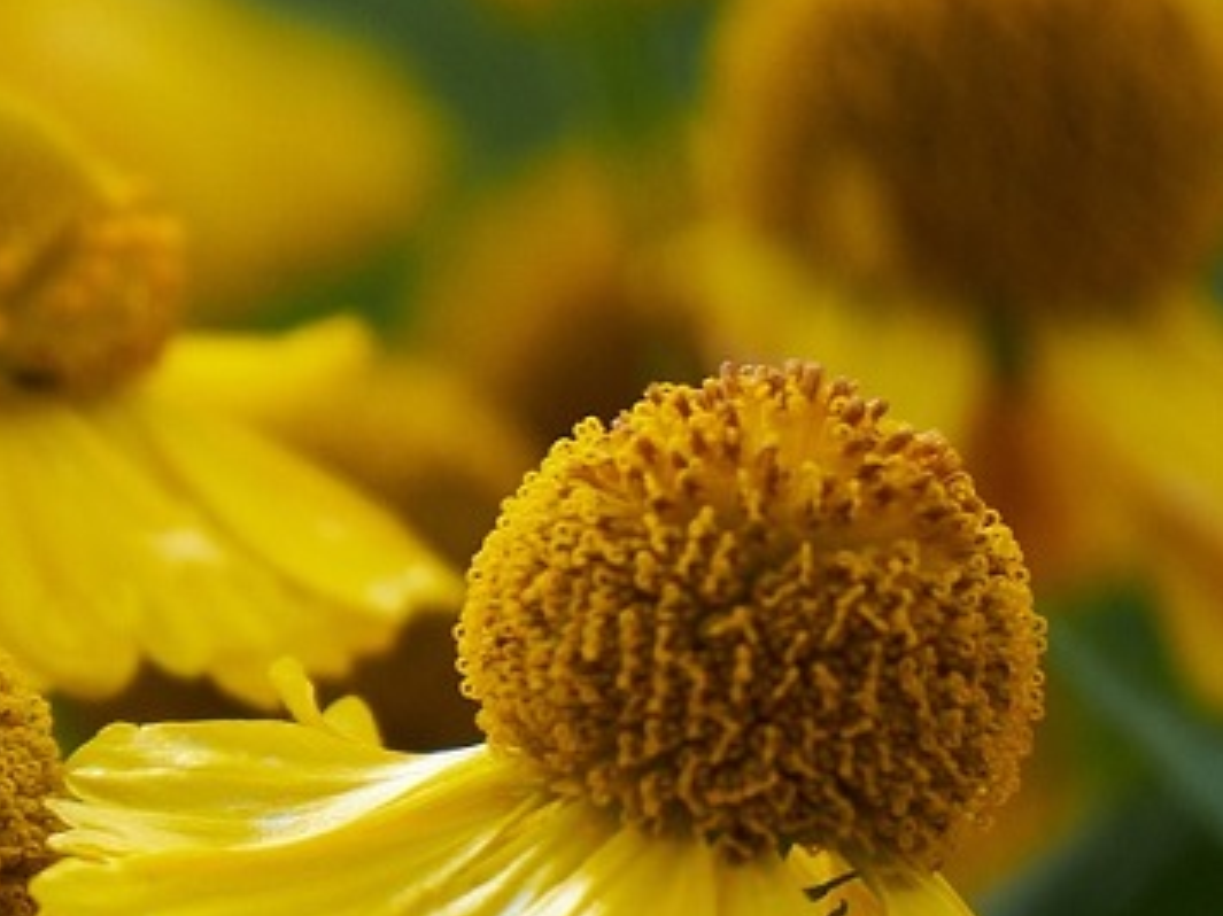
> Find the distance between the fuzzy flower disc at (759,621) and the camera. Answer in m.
0.211 metres
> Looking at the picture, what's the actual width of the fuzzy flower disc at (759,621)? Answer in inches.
0.8 inches
